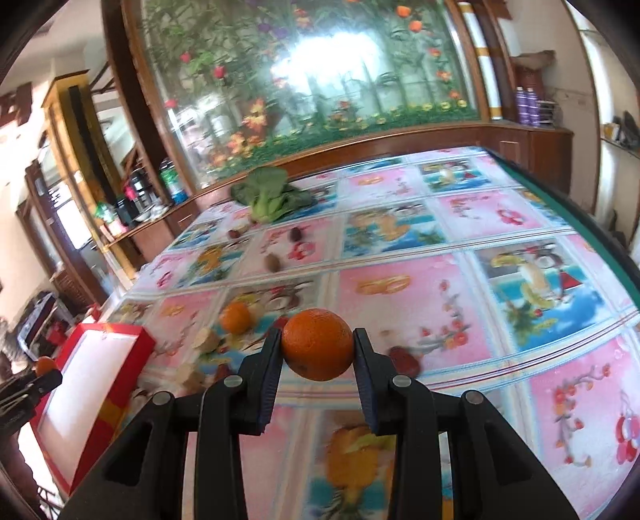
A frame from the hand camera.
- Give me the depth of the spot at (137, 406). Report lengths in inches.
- ~7.1 inches.
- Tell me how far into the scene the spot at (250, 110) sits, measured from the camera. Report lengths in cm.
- ~108.0 centimeters.
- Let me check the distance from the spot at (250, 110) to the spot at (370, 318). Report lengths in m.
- ~1.318 meters.
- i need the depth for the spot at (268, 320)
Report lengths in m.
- ~0.235 meters.
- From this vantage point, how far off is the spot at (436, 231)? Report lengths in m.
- ~0.265 meters.
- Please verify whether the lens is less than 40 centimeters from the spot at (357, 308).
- Yes.
